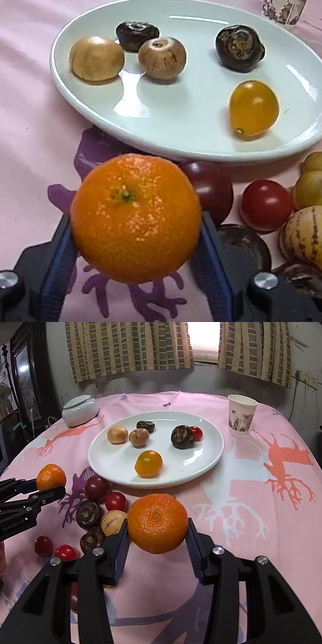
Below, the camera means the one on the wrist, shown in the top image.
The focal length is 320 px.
The direct distance between the striped pale melon-like fruit at (316, 237) and the yellow tomato at (254, 109) works out to 10 centimetres.
From the image, the width of the orange mandarin at (136, 218) is estimated at 4 centimetres.
Comparing the yellow tomato at (254, 109) with the orange mandarin at (136, 218), the nearer to the camera is the orange mandarin.
The camera is separated from the striped pale melon-like fruit at (316, 237) by 14 centimetres.
